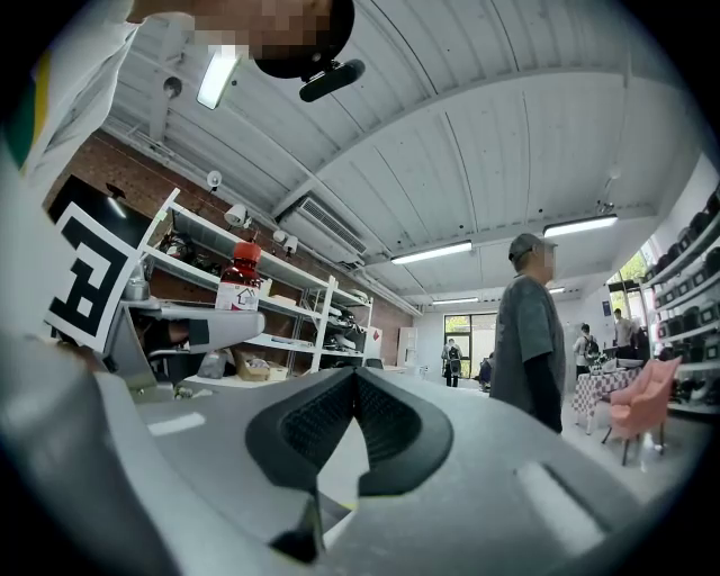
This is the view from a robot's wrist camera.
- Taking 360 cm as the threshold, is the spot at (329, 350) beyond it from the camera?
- No.
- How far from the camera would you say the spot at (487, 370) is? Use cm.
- Approx. 238.6 cm.
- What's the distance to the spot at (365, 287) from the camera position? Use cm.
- Approx. 373.3 cm.
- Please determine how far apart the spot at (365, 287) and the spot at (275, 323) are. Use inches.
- Approx. 82.9 in.
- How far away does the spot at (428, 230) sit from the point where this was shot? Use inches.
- Approx. 91.6 in.
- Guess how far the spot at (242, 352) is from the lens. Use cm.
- Approx. 138.7 cm.
